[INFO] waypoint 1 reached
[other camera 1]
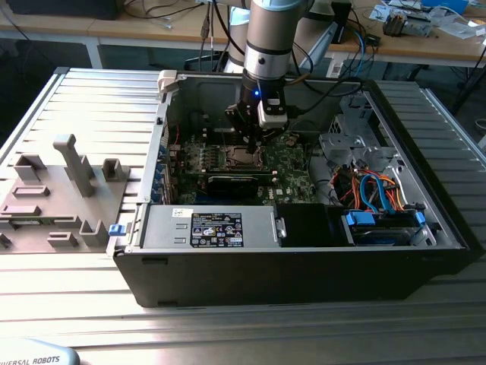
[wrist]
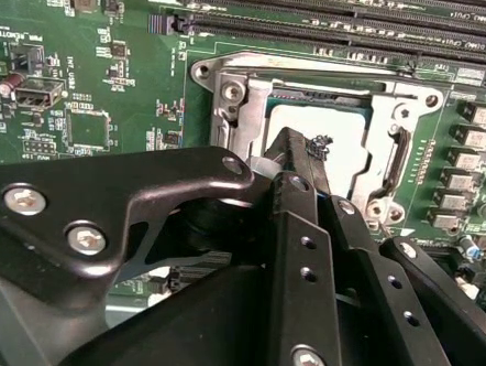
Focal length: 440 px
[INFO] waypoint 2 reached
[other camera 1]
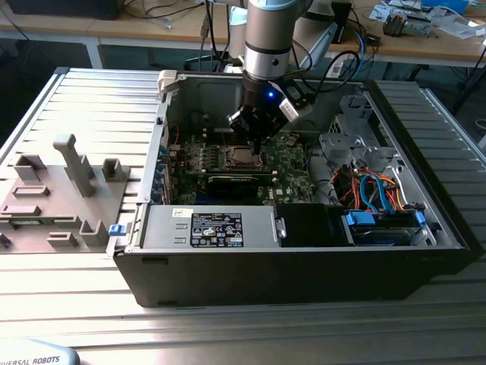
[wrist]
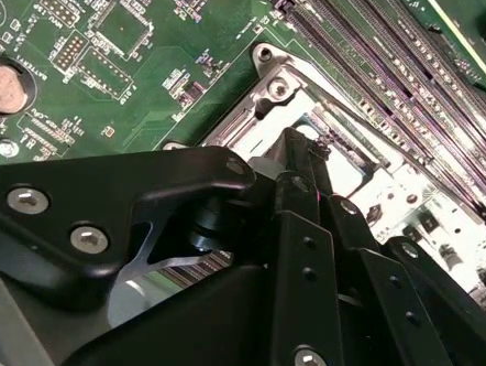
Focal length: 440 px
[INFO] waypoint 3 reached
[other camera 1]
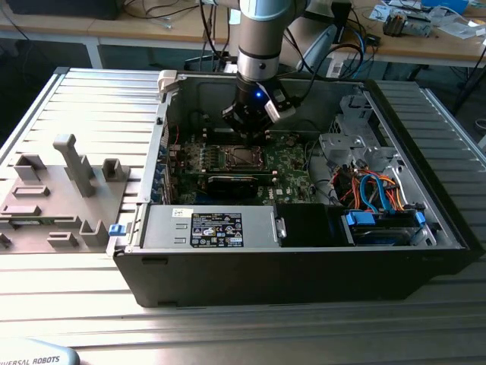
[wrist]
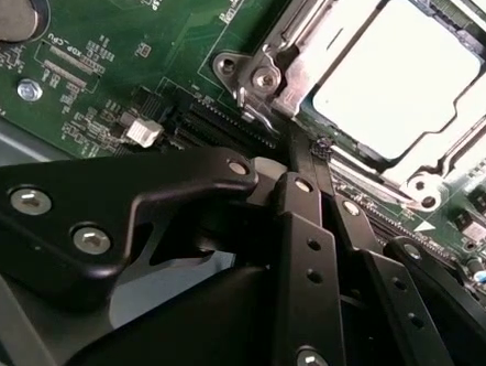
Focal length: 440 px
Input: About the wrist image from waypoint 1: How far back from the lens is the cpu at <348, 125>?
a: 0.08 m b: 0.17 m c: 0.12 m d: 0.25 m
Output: b
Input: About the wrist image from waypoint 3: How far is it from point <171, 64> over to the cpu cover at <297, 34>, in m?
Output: 0.04 m
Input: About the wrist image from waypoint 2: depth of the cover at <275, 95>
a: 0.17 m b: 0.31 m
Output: a
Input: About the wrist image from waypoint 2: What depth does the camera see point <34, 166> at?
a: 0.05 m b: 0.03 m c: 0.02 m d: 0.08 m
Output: d
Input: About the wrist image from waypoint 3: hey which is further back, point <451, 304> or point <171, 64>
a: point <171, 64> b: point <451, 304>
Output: a
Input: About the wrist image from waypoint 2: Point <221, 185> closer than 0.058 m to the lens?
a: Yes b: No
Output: b
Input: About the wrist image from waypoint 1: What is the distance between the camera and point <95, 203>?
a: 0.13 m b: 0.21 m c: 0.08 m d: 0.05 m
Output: c
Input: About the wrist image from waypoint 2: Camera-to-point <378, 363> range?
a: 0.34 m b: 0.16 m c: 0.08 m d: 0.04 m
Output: c
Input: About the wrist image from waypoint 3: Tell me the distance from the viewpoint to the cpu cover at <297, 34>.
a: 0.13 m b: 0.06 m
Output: a
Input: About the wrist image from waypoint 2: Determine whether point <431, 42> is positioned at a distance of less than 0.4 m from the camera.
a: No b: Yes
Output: b
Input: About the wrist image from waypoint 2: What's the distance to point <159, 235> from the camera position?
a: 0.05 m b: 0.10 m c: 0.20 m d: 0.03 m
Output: b
